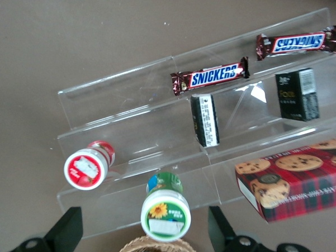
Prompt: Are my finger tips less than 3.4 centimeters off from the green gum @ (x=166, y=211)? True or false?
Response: false

